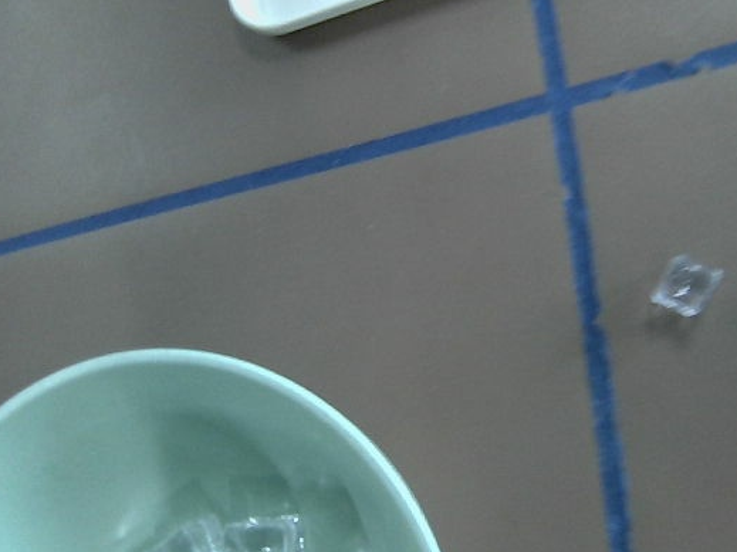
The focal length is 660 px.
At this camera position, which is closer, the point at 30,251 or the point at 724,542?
the point at 724,542

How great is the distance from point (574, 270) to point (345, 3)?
0.20 m

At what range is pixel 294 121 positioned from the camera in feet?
1.25

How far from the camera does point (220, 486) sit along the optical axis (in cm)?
20.3

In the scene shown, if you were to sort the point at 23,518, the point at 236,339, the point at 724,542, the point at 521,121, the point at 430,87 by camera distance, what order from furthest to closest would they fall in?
1. the point at 236,339
2. the point at 430,87
3. the point at 521,121
4. the point at 724,542
5. the point at 23,518

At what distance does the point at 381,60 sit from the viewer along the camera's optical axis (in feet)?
1.19

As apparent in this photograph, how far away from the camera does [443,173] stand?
0.34 m

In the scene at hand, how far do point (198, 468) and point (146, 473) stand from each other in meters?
0.01

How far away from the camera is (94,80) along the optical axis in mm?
455

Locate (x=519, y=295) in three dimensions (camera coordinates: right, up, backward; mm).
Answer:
(72, -10, -313)

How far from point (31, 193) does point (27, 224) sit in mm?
22

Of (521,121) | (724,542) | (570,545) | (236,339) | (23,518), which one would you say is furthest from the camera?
(236,339)

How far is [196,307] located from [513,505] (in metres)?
0.21

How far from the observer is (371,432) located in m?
0.33

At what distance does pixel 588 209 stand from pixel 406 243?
92mm

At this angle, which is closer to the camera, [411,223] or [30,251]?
[411,223]

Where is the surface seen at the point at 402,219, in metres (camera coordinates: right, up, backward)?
(0.018, 0.030, -0.345)

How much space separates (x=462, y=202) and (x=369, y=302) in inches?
2.79

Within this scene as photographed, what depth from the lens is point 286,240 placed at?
0.37 metres

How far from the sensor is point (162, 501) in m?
0.20

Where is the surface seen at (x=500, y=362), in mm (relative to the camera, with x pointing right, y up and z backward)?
(63, -41, -312)

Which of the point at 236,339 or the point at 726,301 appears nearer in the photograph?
the point at 726,301

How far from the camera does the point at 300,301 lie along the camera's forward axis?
362mm
